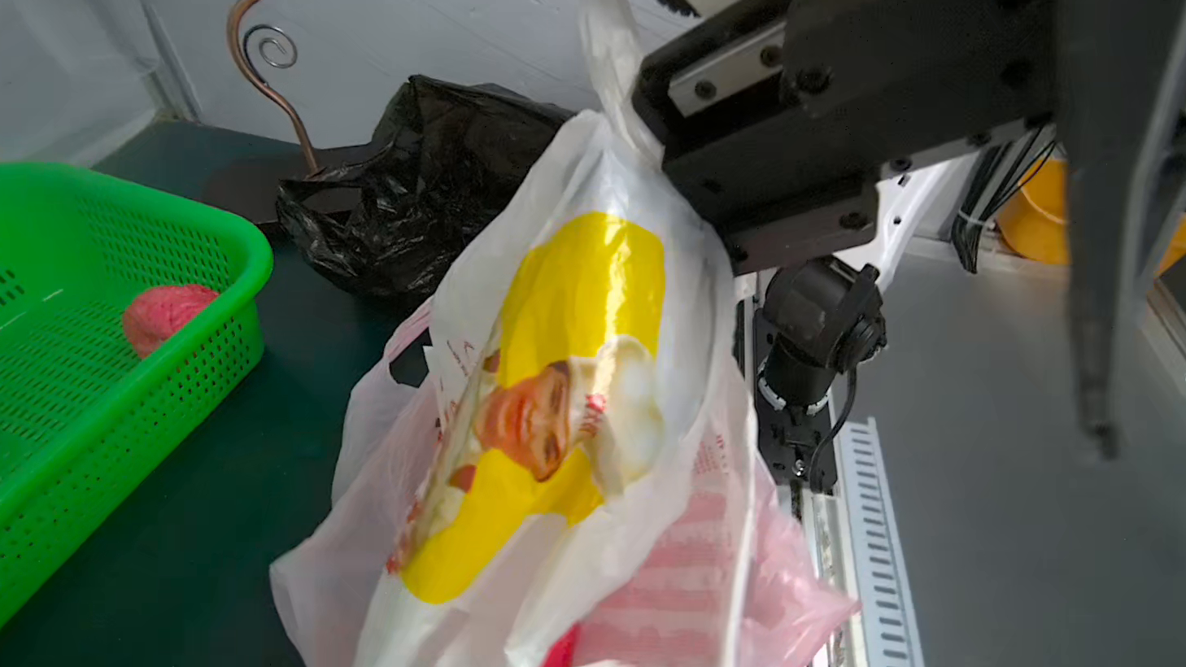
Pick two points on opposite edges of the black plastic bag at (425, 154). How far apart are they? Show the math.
Actual size ≈ 20.3 cm
Edges: (323, 276), (484, 85)
Size in the image = √((484 − 323)² + (276 − 85)²) = 250 px
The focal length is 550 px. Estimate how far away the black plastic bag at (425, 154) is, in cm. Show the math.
Distance = focal length × actual size ÷ size in the image = 550 × 20.3 ÷ 250 = 44.7 cm
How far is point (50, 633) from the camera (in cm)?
32.6
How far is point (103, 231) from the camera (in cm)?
44.5
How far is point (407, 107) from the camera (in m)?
0.457
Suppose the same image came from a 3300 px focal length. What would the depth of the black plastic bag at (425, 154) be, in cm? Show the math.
Distance = focal length × actual size ÷ size in the image = 3300 × 20.3 ÷ 250 = 268.0 cm
